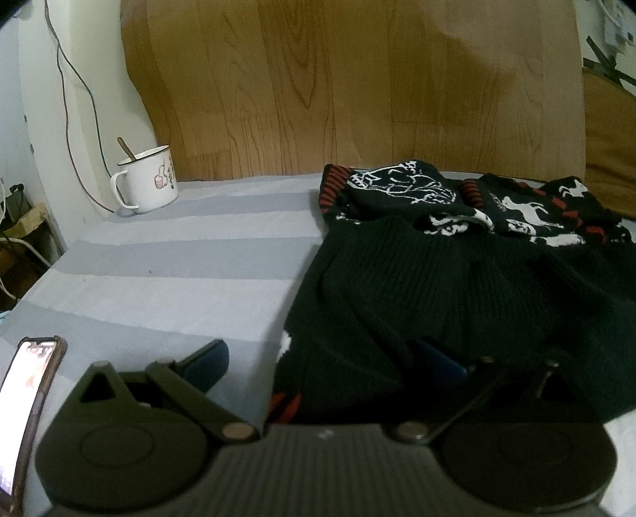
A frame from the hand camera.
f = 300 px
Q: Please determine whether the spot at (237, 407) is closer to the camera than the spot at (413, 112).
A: Yes
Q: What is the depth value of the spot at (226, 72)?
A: Roughly 35.8 cm
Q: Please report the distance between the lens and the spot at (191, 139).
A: Roughly 43.6 cm
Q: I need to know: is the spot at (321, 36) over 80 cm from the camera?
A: No
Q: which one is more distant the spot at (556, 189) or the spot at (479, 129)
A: The spot at (479, 129)
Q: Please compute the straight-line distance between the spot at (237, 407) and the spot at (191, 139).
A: Roughly 46.0 cm
